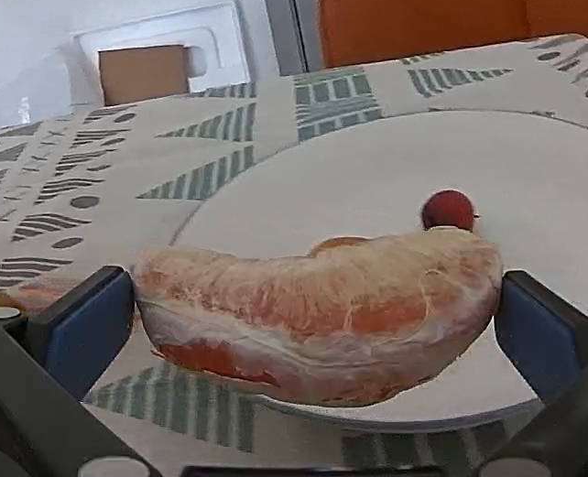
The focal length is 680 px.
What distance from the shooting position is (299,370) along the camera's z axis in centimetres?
11.8

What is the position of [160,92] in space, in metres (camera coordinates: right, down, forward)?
(-0.347, -0.373, 1.722)

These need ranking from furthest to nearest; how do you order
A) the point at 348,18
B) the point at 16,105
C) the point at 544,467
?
the point at 16,105
the point at 348,18
the point at 544,467

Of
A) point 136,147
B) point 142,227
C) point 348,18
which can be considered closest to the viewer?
point 142,227

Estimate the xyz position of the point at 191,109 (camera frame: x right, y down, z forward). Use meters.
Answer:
(-0.079, -0.098, 0.516)

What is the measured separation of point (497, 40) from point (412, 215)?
19.07 inches

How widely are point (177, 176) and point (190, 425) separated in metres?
0.204

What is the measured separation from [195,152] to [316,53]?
1.332 metres

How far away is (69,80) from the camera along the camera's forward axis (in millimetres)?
1600

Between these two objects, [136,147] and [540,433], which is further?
[136,147]

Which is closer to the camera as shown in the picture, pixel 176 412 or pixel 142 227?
pixel 176 412

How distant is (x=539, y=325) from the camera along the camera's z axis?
4.36 inches

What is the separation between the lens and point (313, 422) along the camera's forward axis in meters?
0.237

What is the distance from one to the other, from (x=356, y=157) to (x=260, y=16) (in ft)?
4.710

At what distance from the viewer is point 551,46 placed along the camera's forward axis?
482mm

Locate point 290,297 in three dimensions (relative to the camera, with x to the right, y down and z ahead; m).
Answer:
(-0.001, 0.010, 0.121)

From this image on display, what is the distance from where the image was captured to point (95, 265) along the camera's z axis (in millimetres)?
346

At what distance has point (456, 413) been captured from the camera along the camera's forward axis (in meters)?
0.184

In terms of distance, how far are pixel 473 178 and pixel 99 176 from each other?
0.804 feet

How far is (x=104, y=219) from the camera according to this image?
38.8cm

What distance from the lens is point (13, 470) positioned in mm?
60

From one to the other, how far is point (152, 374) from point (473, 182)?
6.67 inches

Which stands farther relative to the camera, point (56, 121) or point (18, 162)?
point (56, 121)
